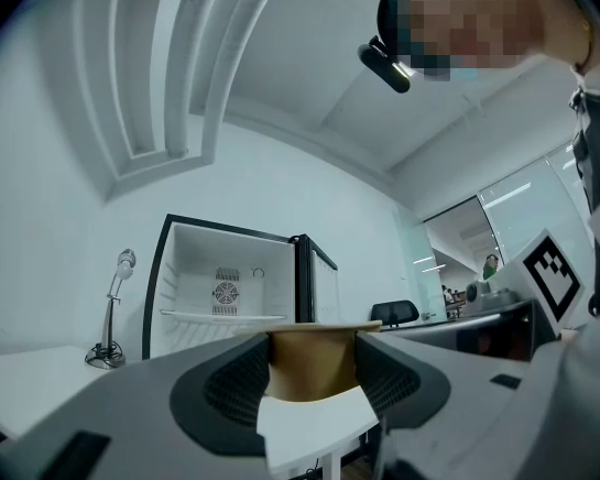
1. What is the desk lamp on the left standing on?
A white table
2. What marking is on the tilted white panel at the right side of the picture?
It has a black and white square marker pattern, like a blocky printed tag.
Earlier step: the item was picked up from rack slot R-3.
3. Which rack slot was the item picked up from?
R-3
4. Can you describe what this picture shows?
A gripper holds a tan object in a white-walled office, with an open appliance, a lamp, an office chair and glass partitions beyond.
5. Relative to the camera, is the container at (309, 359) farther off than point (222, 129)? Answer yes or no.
no
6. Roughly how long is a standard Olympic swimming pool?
50 metres
